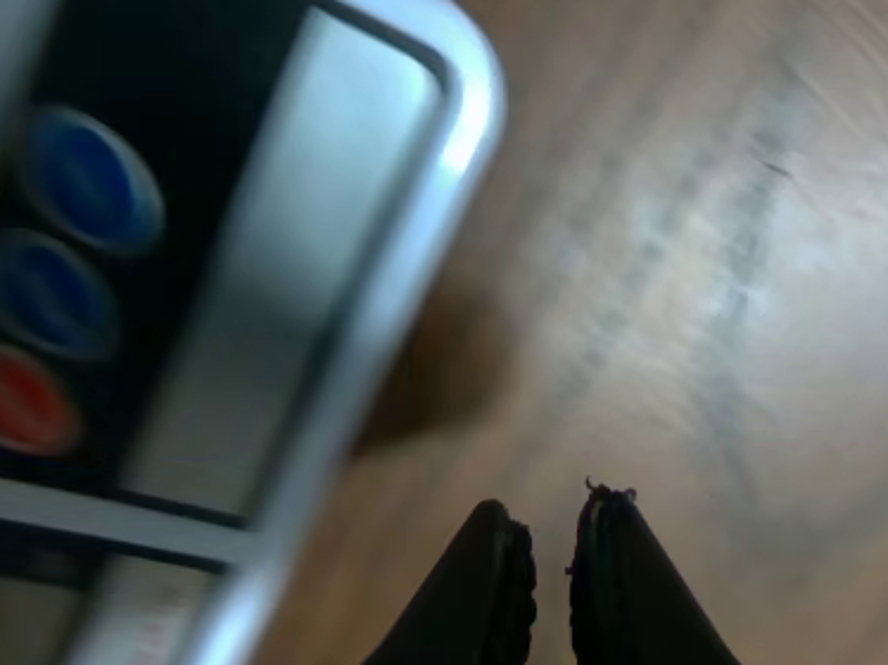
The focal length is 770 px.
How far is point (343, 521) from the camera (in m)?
0.122
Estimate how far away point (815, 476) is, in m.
0.137
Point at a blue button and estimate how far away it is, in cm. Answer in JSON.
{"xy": [91, 184], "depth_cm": 8.1}
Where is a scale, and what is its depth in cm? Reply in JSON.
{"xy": [148, 108], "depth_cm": 7.9}
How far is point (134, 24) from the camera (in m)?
0.077
